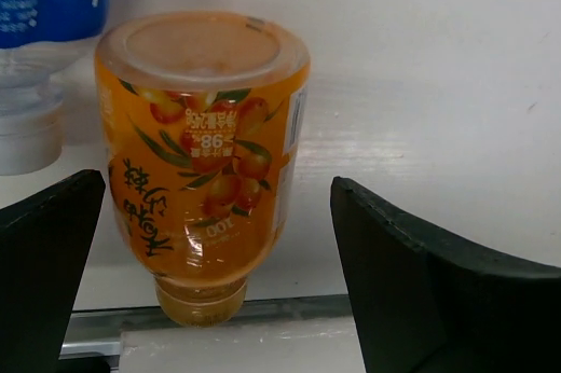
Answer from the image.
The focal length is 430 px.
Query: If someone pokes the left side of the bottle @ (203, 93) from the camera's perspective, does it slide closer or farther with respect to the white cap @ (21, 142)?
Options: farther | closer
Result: farther
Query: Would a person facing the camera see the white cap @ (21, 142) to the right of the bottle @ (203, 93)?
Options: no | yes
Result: yes
